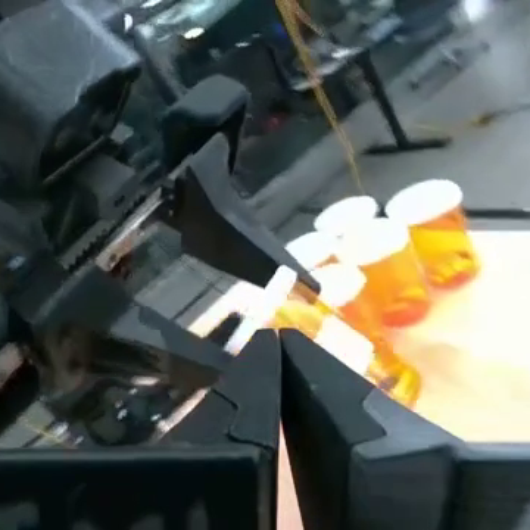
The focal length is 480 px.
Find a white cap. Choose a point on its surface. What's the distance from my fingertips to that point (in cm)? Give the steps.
Where the fingertips would meet: at (283, 345), depth ≈ 10.9 cm
White cap: at (429, 198), depth ≈ 33.0 cm
Ahead = object depth - fingertip depth = 33.0 - 10.9 = 22.1 cm
Right of the fingertips ≈ 12.3 cm
Down from the fingertips ≈ -6.5 cm
Total distance = sqrt(ahead^2 + right^2 + down^2) = sqrt(22.1^2 + 12.3^2 + (-6.5)^2) = 26.1 cm
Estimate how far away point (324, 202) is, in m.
3.352
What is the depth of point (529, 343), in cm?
26.0
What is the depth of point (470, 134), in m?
2.971
